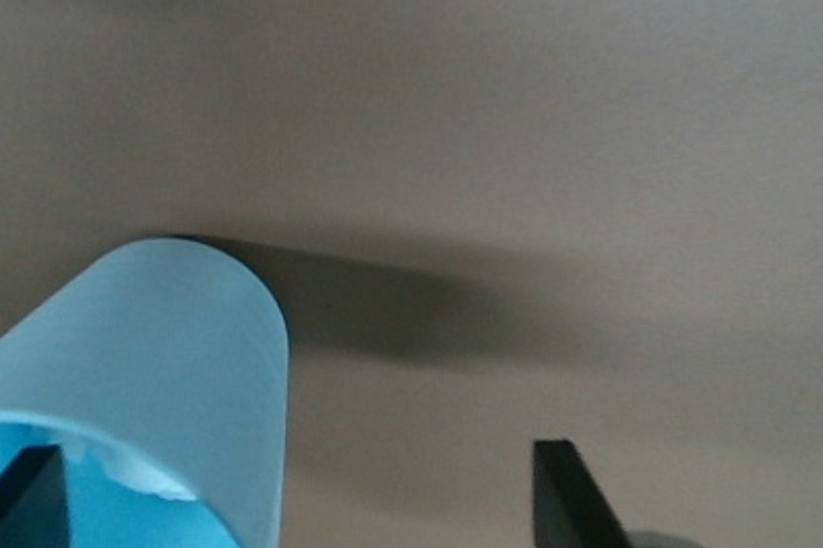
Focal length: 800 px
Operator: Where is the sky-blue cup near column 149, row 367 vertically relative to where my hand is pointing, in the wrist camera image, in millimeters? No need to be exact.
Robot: Up: 27 millimeters
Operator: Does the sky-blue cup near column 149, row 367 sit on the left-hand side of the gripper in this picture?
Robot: Yes
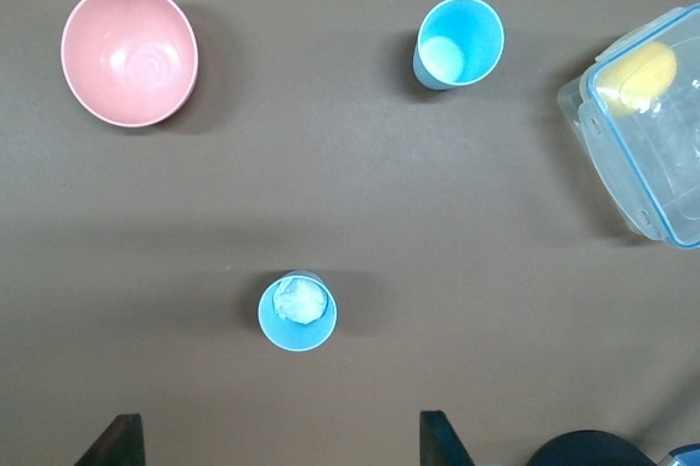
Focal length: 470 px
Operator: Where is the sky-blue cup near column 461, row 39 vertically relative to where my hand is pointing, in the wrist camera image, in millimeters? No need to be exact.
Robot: Up: 234 millimeters
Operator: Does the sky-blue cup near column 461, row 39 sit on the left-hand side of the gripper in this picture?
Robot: No
